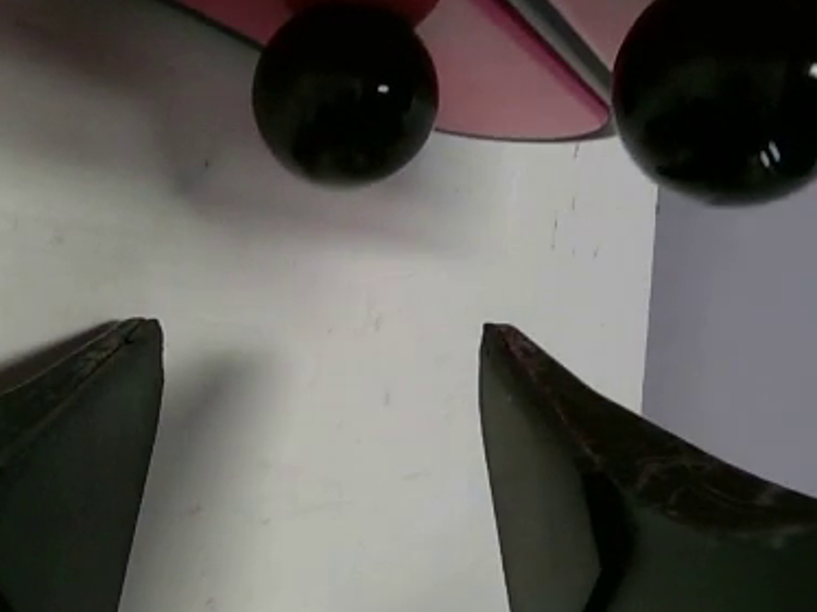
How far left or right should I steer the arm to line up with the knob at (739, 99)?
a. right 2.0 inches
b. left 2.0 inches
a
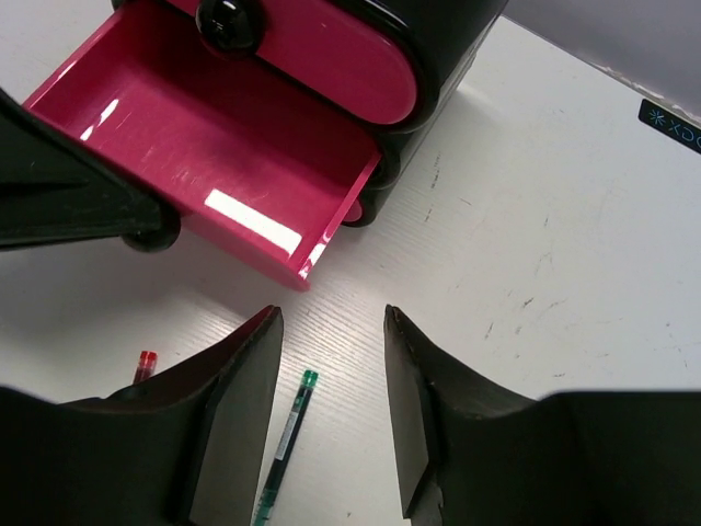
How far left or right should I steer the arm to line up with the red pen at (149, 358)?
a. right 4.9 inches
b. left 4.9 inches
b
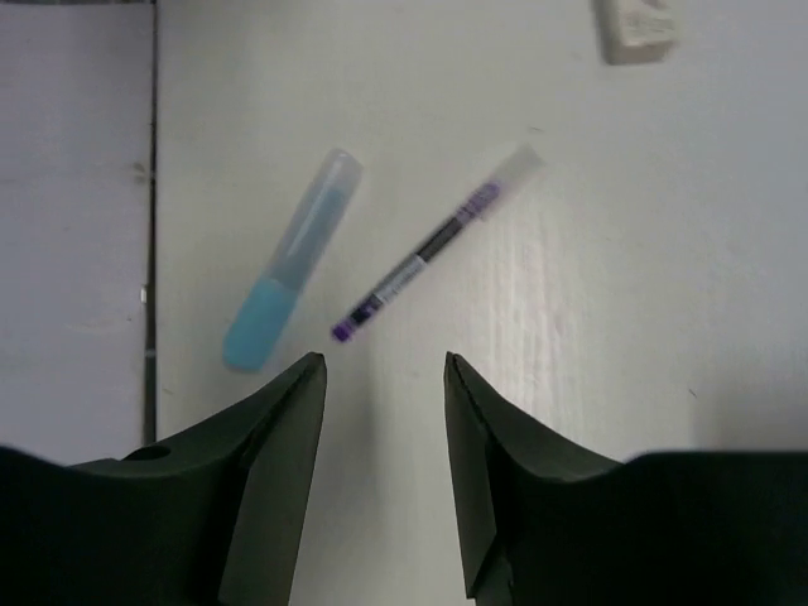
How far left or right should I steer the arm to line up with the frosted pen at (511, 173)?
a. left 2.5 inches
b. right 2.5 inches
b
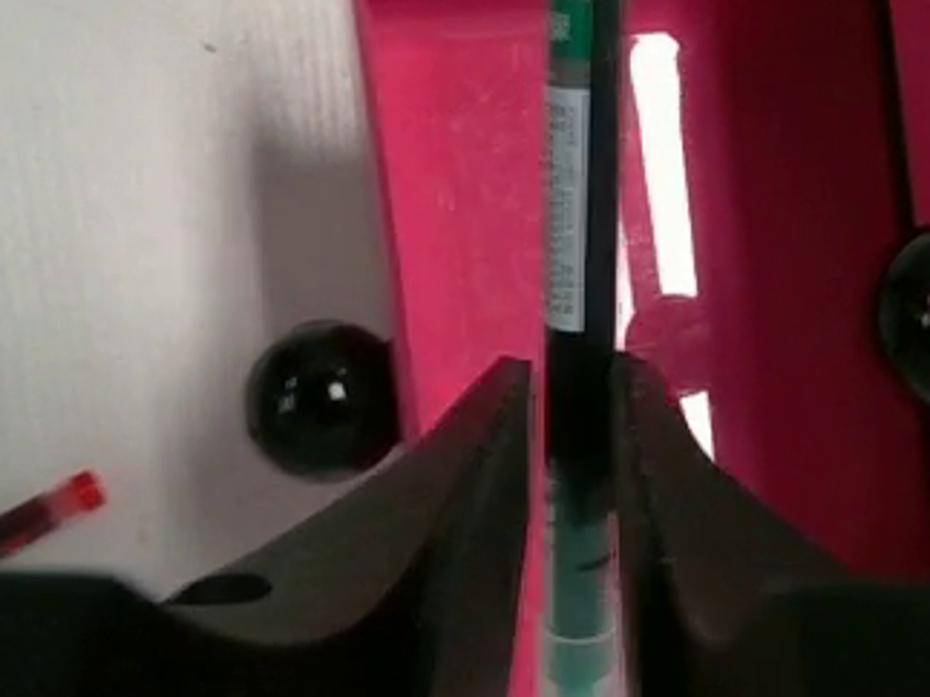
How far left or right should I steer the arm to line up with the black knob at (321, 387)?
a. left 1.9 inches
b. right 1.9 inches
a
